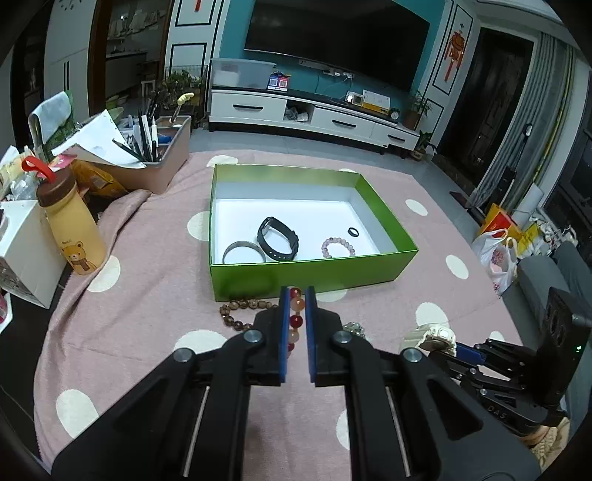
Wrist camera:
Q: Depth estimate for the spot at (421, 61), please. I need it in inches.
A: ~62.2 in
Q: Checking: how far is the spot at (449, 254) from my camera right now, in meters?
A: ~0.431 m
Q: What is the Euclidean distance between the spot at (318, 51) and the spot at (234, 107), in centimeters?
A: ~89.5 cm
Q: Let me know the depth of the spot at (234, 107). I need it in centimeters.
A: ~153.3 cm
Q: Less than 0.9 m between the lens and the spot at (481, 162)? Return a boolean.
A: false
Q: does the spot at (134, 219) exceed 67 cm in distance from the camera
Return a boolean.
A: false
